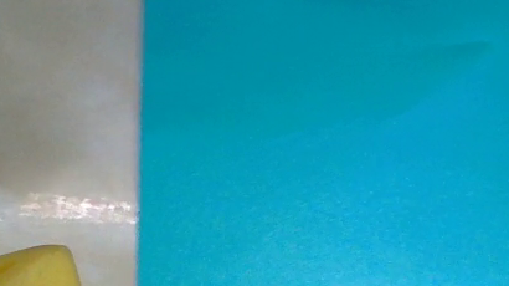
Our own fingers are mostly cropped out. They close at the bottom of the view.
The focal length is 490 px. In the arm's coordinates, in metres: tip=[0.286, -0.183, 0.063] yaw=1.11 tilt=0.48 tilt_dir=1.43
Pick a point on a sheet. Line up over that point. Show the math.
Sheet: pixel (374, 142)
Spot straight below the gripper: (242, 170)
Gap right in the image ≈ 0.042 m
Gap up in the image ≈ 0.002 m
Image right, in the arm's axes = (cos(yaw), sin(yaw)) = (cos(1.11), sin(1.11)) = (0.445, 0.896)
Image up, in the arm's axes = (-sin(yaw), cos(yaw)) = (-0.896, 0.445)
Move = gap right × image right + gap up × image up = 0.042 × (0.445, 0.896) + 0.002 × (-0.896, 0.445) = (0.017, 0.039) m
Goal = tip + move = (0.286, -0.183) + (0.017, 0.039) = (0.303, -0.144) m
Distance to move = √(0.017² + 0.039²) = 0.043 m
Lined up to begin with (within 0.02 m)? 0.043 ≥ 0.02, so no
